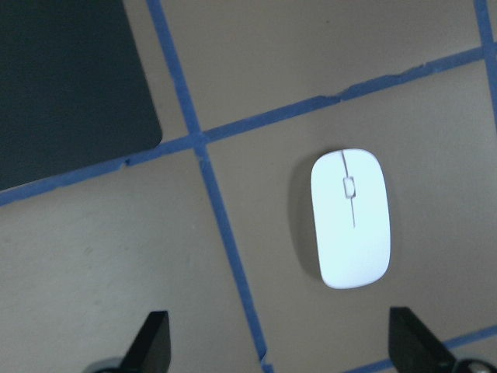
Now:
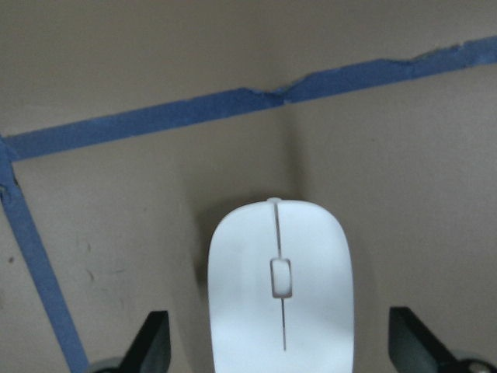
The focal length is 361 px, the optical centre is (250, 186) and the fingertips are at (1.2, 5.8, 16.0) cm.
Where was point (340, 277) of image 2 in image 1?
[379, 185]
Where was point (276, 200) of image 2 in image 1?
[341, 149]
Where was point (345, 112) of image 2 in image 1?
[371, 103]
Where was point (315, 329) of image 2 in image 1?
[369, 214]
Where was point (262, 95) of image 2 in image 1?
[329, 98]
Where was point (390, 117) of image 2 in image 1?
[393, 104]
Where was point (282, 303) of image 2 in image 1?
[351, 201]
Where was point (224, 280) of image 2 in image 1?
[319, 191]
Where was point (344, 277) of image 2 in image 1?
[381, 185]
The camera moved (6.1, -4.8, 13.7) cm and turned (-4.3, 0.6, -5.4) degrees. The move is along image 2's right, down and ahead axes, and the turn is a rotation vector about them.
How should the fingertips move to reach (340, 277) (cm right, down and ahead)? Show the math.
Same point in image 1: (379, 185)
Lens distortion: small
Without the rotation = (379, 185) rotated by (4.3, -0.6, 5.4) degrees = (376, 170)
Disparity in y = 170 - 277 = -107 px
Pixels from centre = 170 - 186 = -16 px
Depth = (focal length * move down - pixels from centre * move ahead) / disparity = (361 * (-4.8) - (-16) * 13.7) / (-107) = (-1732.8 - (-219.2)) / (-107) = -1513.6 / (-107) = 14.1 cm
Right of the camera = (x - centre x) * depth / focal length = (340 - 250) * 14.1 / 361 = 3.5 cm
Down from the camera = (y - centre y) * depth / focal length = (277 - 186) * 14.1 / 361 = 3.6 cm
Offset = (right, down, depth) - fingertips = (3.5, 3.6, 14.1) - (1.2, 5.8, 16.0) = (2.3, -2.2, -1.9) cm
Would the fingertips close on that exact spot? no
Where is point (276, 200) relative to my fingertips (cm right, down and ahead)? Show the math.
Same point in image 1: (341, 149)
Lens distortion: small
Without the rotation = (341, 149) rotated by (4.3, -0.6, 5.4) degrees = (342, 130)
Disparity in y = 130 - 200 = -70 px
Pixels from centre = 130 - 186 = -56 px
Depth = (focal length * move down - pixels from centre * move ahead) / disparity = (361 * (-4.8) - (-56) * 13.7) / (-70) = (-1732.8 - (-767.2)) / (-70) = -965.6 / (-70) = 13.8 cm
Right of the camera = (x - centre x) * depth / focal length = (276 - 250) * 13.8 / 361 = 1.0 cm
Down from the camera = (y - centre y) * depth / focal length = (200 - 186) * 13.8 / 361 = 0.5 cm
Offset = (right, down, depth) - fingertips = (1.0, 0.5, 13.8) - (1.2, 5.8, 16.0) = (-0.2, -5.3, -2.2) cm
Would the fingertips close on that exact spot? no
